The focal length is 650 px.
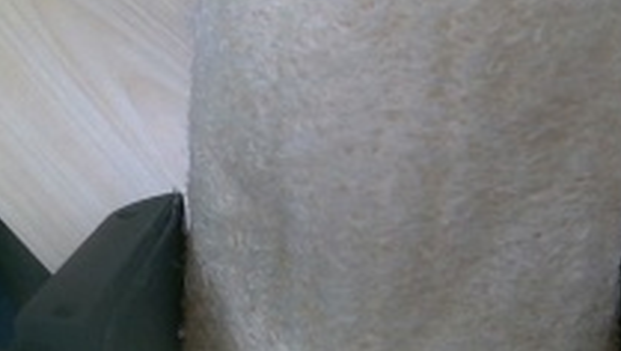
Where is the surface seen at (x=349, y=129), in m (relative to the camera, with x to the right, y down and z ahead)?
(0.004, -0.005, 0.070)

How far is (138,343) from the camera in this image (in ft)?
0.25

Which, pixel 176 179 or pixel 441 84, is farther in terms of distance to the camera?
pixel 176 179

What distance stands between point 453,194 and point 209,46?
0.03 meters

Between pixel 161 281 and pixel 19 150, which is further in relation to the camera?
pixel 19 150

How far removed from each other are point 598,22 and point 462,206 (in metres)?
0.03

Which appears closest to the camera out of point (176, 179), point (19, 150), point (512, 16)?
point (512, 16)

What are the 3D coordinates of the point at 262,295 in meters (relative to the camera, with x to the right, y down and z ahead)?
(-0.006, 0.015, 0.078)

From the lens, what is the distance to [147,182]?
193 millimetres

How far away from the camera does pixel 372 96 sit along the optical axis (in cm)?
6.9

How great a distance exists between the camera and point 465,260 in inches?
2.85

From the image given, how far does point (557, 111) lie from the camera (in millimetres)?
71

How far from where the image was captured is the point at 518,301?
74 millimetres

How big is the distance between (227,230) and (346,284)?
17 millimetres

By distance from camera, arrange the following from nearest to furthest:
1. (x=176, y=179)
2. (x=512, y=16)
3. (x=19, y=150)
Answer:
(x=512, y=16)
(x=176, y=179)
(x=19, y=150)

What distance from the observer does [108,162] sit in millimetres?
197

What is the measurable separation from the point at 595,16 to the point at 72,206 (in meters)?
0.17

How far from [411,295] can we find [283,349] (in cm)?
1.7

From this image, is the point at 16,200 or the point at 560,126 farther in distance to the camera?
the point at 16,200

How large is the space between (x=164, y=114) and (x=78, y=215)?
4.7 centimetres

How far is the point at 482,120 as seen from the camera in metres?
0.07

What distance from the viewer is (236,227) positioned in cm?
7.9

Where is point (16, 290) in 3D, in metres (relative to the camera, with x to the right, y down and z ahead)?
(-0.134, 0.052, 0.298)
